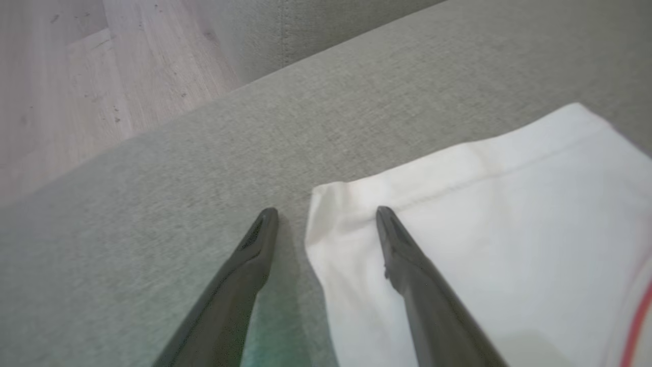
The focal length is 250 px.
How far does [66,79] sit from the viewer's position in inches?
23.31

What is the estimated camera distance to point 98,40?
0.63 meters

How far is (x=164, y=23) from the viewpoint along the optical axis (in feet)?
2.11

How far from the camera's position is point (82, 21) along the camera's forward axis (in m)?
0.66

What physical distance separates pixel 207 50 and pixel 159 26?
0.17 m

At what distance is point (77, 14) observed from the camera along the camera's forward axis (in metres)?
0.67

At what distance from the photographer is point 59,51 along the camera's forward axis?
2.043 ft

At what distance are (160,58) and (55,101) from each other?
0.28 m

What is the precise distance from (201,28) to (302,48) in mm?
551

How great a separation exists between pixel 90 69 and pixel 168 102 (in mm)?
261

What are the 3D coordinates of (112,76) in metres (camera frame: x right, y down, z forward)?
(-0.530, -0.294, 0.591)

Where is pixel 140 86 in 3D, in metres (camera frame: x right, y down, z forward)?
(-0.445, -0.260, 0.581)

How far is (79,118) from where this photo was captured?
557mm

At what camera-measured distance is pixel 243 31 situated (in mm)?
270

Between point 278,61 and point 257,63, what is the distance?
0.096 feet

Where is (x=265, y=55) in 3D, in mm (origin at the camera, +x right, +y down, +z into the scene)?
(-68, -157, 277)

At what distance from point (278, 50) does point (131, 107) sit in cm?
50.0

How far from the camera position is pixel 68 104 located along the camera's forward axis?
22.43 inches
